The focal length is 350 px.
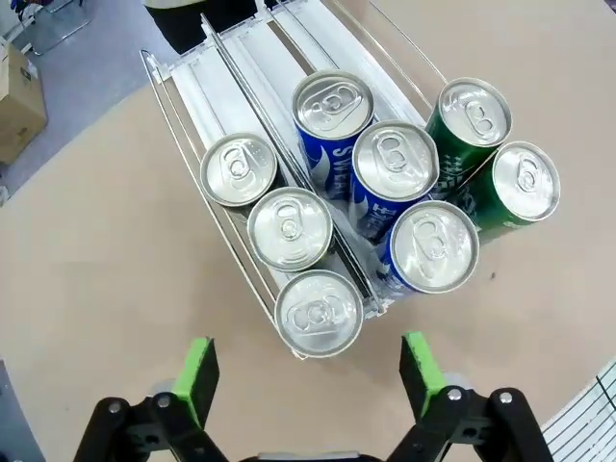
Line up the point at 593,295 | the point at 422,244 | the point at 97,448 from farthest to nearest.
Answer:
the point at 593,295 → the point at 422,244 → the point at 97,448

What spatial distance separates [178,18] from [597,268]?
65.0cm

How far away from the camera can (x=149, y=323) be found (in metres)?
0.333

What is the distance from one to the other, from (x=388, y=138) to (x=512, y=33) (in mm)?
350

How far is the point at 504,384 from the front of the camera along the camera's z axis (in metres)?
0.290

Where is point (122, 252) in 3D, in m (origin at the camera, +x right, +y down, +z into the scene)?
(-0.209, 0.021, 0.349)

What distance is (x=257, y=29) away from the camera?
14.85 inches

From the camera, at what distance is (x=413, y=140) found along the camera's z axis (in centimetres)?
19.5

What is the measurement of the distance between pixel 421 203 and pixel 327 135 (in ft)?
0.223

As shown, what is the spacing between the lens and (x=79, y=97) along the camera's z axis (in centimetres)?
147.8

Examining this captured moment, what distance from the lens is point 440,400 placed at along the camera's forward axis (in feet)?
0.298

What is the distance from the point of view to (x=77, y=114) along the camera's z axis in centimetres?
145.7

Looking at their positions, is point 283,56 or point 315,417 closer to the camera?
point 315,417

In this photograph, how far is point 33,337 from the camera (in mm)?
344

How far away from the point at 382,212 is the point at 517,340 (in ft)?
0.733

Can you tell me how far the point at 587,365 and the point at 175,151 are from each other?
53.1 centimetres

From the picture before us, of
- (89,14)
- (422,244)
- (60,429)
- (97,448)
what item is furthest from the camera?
(89,14)

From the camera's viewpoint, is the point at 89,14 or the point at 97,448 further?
the point at 89,14

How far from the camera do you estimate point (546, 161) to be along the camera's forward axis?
18.3 centimetres

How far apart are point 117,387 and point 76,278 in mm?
138

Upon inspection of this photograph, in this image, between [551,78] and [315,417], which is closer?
[315,417]

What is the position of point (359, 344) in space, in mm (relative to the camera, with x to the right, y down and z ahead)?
(47, 103, 312)

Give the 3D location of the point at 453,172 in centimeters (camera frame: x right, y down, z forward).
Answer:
(10.2, -4.3, 22.7)
